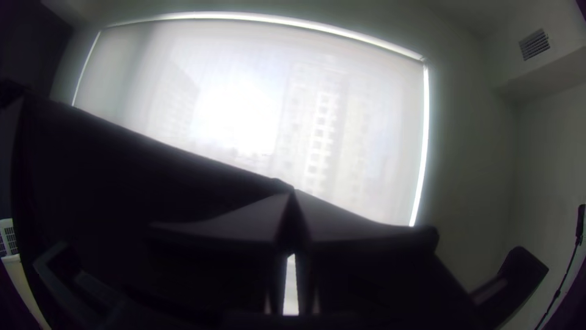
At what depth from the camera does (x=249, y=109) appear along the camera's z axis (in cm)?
79.6

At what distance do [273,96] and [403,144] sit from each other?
577 mm

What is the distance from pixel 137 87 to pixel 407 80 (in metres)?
1.28

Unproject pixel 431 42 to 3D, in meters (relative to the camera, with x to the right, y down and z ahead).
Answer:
(0.676, -0.478, 0.780)

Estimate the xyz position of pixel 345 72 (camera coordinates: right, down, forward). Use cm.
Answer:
(21.5, -28.2, 82.7)

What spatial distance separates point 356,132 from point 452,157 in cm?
45.5

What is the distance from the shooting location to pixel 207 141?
2.547 feet

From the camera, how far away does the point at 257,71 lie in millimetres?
814

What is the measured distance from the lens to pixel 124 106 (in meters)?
0.78

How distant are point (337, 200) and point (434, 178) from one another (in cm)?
43.7

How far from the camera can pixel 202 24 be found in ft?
2.73

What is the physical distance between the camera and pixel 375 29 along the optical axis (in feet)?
2.66

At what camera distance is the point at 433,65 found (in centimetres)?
79.1

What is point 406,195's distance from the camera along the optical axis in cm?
78.7

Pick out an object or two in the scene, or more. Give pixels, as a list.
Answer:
- shirt (122, 183)
